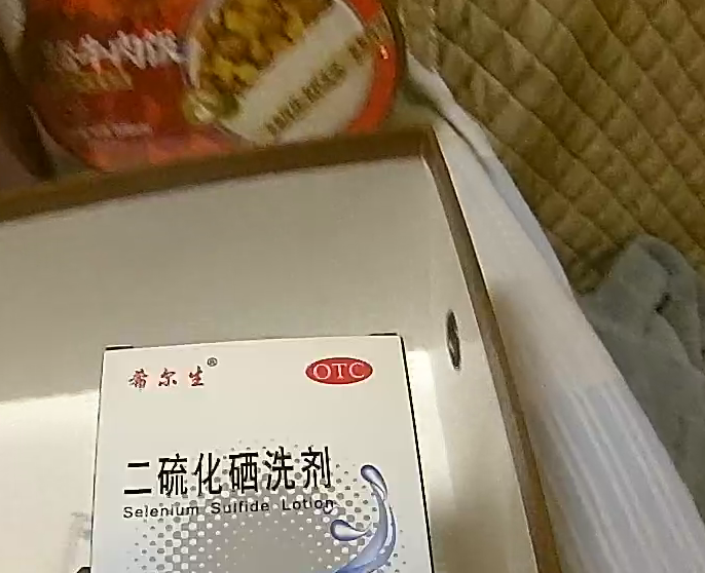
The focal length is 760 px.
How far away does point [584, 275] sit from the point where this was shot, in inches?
25.7 in

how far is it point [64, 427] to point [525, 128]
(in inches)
14.3 in

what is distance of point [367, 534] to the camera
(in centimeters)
12.0 cm

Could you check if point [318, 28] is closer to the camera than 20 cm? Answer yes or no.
no

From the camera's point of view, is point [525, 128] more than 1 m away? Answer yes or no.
no

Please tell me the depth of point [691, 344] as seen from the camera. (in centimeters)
54.9 cm

